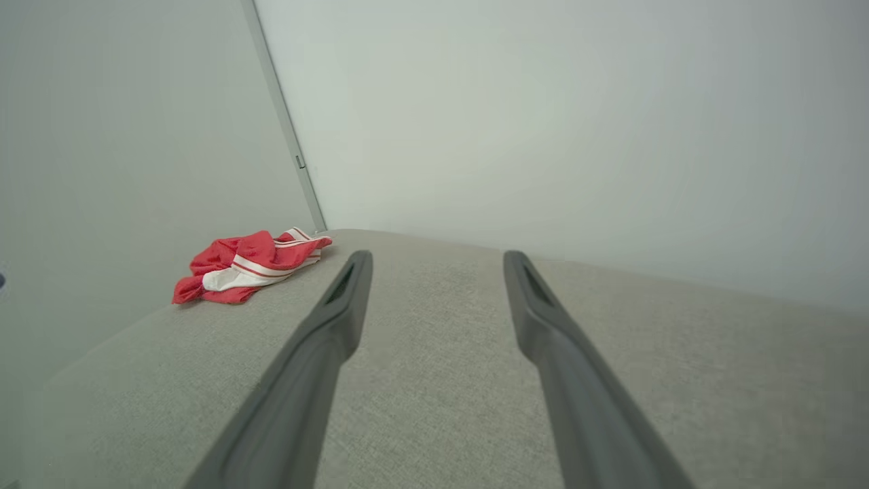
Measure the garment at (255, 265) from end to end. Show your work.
Real size ≈ 20.1 cm
Edges: (178, 281), (319, 253)
Size in the image = √((319 - 178)² + (281 - 253)²) = 144 px
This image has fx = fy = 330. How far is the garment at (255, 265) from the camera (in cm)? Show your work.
Depth = focal length · real size / size in the image = 330 · 20.1 / 144 = 46.1 cm
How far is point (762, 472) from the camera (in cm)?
16.8
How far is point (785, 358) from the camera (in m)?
0.233
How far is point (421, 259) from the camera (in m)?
0.472
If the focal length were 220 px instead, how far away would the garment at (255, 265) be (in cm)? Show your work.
Depth = focal length · real size / size in the image = 220 · 20.1 / 144 = 30.7 cm
